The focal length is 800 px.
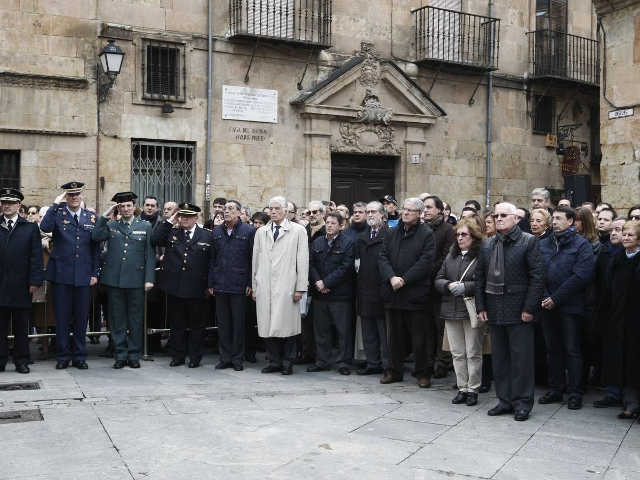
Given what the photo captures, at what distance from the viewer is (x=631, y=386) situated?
699 centimetres

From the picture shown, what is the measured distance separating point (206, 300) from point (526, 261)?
435 cm

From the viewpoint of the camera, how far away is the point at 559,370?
25.6 feet

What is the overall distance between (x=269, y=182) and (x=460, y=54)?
5.68 m

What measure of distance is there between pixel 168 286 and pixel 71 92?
21.4ft

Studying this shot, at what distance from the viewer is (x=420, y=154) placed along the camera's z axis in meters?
18.0

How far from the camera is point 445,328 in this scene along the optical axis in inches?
317

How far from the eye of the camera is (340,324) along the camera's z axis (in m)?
9.34

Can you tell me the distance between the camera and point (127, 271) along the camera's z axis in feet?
30.6

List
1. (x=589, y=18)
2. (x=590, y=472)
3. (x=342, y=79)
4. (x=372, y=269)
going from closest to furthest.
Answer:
(x=590, y=472) → (x=372, y=269) → (x=342, y=79) → (x=589, y=18)

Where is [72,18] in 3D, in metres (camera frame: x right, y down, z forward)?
(-4.47, -3.99, 14.46)

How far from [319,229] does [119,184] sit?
619cm

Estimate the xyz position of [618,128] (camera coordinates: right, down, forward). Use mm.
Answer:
(4968, -1851, 13202)

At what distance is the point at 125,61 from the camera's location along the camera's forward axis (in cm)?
1493

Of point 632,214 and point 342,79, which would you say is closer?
point 632,214

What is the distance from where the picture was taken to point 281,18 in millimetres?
16185

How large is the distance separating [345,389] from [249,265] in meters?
2.08

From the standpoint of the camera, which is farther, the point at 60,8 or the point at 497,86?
the point at 497,86

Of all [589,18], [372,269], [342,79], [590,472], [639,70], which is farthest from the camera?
[589,18]

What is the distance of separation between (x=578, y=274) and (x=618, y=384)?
104cm

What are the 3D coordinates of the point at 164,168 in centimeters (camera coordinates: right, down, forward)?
(-302, -138, 1546)

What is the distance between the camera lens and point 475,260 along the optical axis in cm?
775
